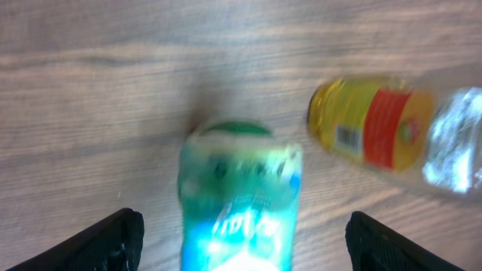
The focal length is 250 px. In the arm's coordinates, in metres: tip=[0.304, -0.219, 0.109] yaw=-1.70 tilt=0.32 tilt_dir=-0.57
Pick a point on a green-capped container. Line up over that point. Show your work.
Green-capped container: pixel (240, 197)
Where the gripper would land: (239, 222)
Error right in the picture ≈ 0.001 m
Error up in the picture ≈ 0.009 m
Picture right, in the arm's axes = (cos(yaw), sin(yaw)) = (cos(-1.70), sin(-1.70)) = (-0.129, -0.992)
Picture up, in the arm's axes = (-sin(yaw), cos(yaw)) = (0.992, -0.129)
Move = error right × picture right + error up × picture up = 0.001 × (-0.129, -0.992) + 0.009 × (0.992, -0.129) = (0.009, -0.002) m
New position = tip + move = (0.304, -0.219) + (0.009, -0.002) = (0.313, -0.221) m
Distance to move = √(0.009² + (-0.002)²) = 0.009 m
Lined up before moving (within 0.02 m)? 0.009 < 0.02, so yes
